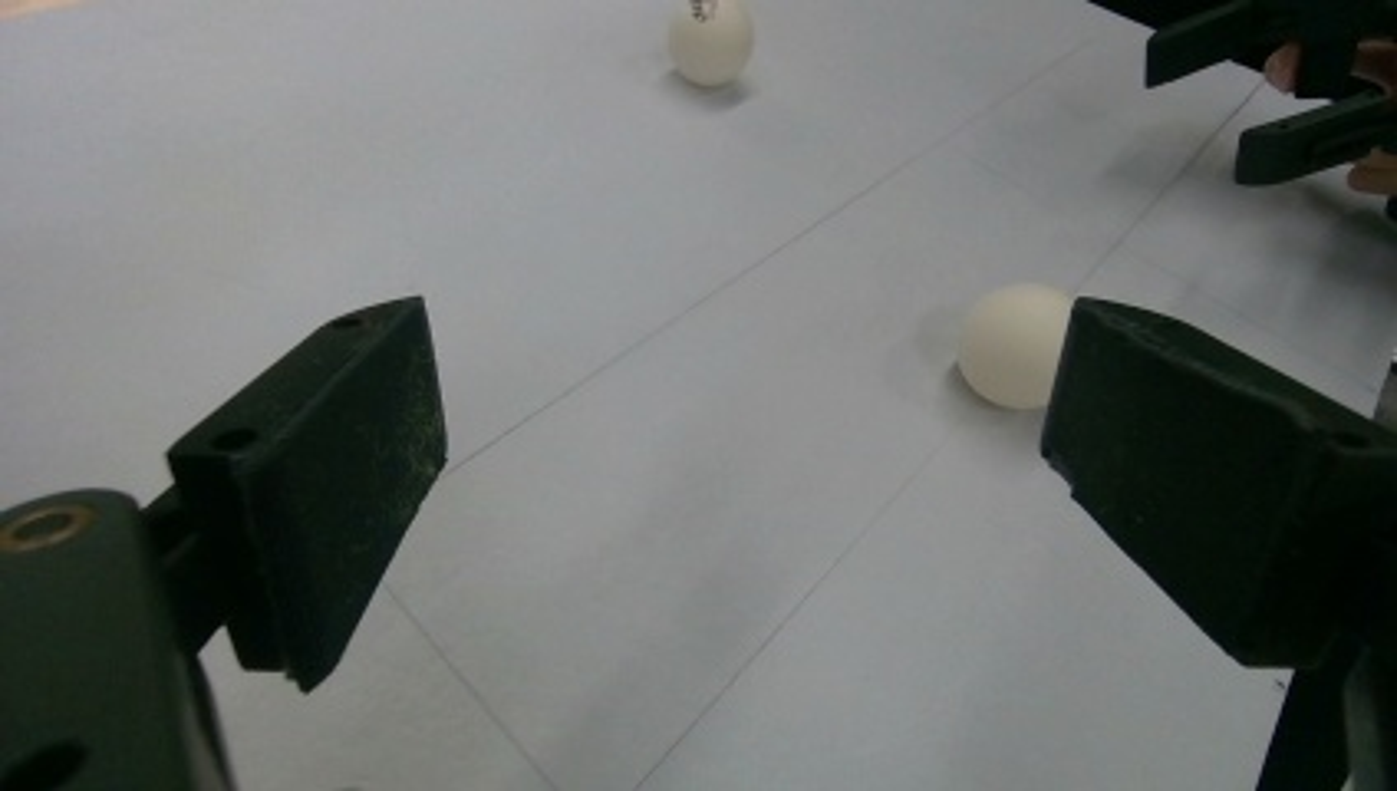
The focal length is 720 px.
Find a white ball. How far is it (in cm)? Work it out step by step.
Location: (1016, 324)
Opposite edges: (996, 404), (1025, 286)
Size in the image = √((1025 - 996)² + (404 - 286)²) = 122 px
True size ≈ 3.8 cm
Distance = focal length × true size / size in the image = 720 × 3.8 / 122 = 22.4 cm
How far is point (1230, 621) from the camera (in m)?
0.070
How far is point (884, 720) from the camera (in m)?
0.170
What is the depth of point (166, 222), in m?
0.237
